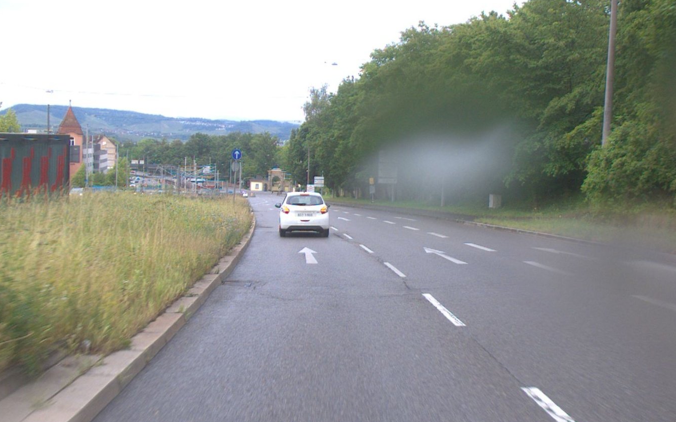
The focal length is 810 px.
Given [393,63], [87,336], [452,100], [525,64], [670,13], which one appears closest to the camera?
[87,336]

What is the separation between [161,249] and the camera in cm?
1285

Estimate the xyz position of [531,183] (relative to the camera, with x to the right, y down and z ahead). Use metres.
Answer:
(10.69, -1.44, 44.48)

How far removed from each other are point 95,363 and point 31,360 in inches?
30.9

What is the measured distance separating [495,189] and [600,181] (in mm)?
25154

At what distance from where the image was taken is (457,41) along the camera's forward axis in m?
52.3

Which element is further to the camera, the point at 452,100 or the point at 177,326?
the point at 452,100

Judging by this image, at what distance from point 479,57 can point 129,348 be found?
44349 millimetres

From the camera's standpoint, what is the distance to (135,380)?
21.2 feet

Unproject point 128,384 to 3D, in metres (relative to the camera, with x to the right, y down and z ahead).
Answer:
(-1.62, 1.27, 6.33)

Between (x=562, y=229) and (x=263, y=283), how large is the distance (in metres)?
16.6

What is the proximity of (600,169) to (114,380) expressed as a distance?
24.2 m

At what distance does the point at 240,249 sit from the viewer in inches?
786

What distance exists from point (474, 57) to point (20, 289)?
45.4 meters

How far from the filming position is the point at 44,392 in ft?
18.9

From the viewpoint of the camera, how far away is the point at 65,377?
6155 millimetres

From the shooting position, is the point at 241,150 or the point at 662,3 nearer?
the point at 662,3

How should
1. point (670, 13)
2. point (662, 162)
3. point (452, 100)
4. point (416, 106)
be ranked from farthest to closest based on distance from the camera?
point (416, 106) > point (452, 100) > point (662, 162) > point (670, 13)

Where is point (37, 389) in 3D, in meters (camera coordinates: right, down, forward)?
(-2.12, 1.20, 5.82)

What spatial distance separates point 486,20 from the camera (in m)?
46.1

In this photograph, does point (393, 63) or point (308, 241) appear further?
point (393, 63)

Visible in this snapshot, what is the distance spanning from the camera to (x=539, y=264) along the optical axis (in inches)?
706

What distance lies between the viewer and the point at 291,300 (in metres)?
11.8
